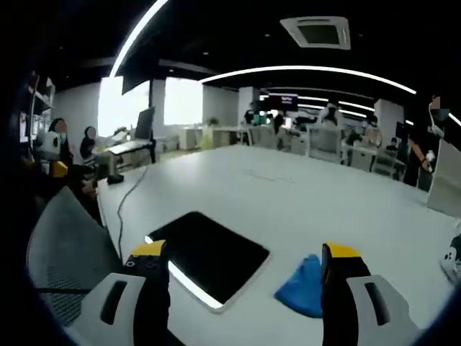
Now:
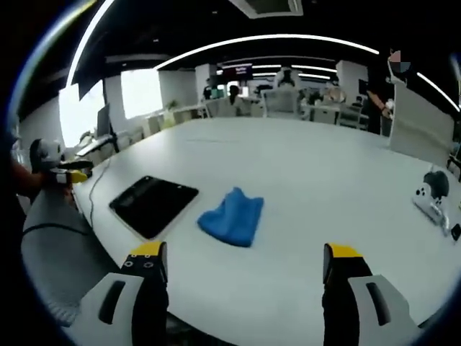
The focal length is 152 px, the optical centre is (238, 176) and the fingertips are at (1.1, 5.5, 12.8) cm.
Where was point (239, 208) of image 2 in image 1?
[320, 278]
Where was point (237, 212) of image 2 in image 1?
[318, 283]
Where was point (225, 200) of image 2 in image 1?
[303, 268]
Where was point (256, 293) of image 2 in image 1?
out of view
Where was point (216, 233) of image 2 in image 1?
[297, 306]
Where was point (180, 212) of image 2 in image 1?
[251, 276]
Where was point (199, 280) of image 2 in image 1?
out of view
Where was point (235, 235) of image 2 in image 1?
[316, 307]
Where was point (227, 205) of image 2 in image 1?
[307, 274]
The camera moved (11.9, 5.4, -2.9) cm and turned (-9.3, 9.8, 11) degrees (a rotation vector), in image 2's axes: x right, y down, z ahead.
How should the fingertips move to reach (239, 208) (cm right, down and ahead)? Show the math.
Match in image 1: (320, 278)
Lens distortion: too large to triangulate
Depth ≈ 25.2 cm
Right of the camera = (x - centre x) * depth / focal length = (239 - 238) * 25.2 / 152 = 0.2 cm
Down from the camera = (y - centre y) * depth / focal length = (208 - 176) * 25.2 / 152 = 5.3 cm
From the fingertips = (right, down, depth) - fingertips = (0.2, 5.3, 25.2) - (1.1, 5.5, 12.8) = (-0.9, -0.2, 12.4) cm
Between the fingers? no
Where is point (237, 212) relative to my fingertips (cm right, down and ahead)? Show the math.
Match in image 1: (318, 283)
Lens distortion: too large to triangulate
Depth ≈ 24.6 cm
Right of the camera = (x - centre x) * depth / focal length = (237 - 238) * 24.6 / 152 = -0.2 cm
Down from the camera = (y - centre y) * depth / focal length = (212 - 176) * 24.6 / 152 = 5.8 cm
From the fingertips = (right, down, depth) - fingertips = (-0.2, 5.8, 24.6) - (1.1, 5.5, 12.8) = (-1.3, 0.3, 11.8) cm
Between the fingers? no
